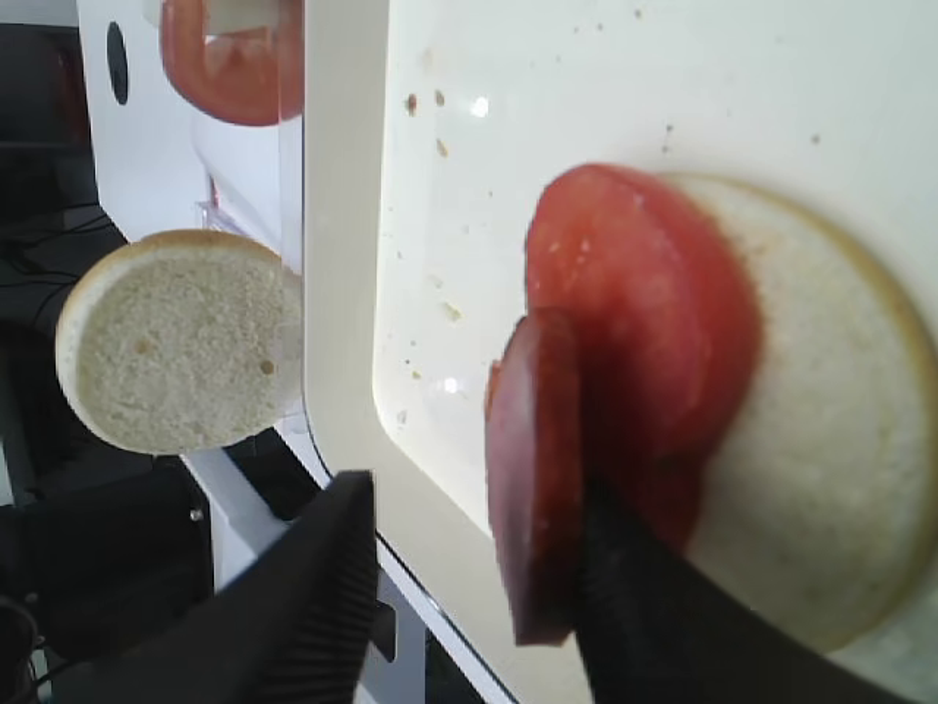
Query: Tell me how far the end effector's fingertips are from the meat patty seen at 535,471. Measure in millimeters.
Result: 21 mm
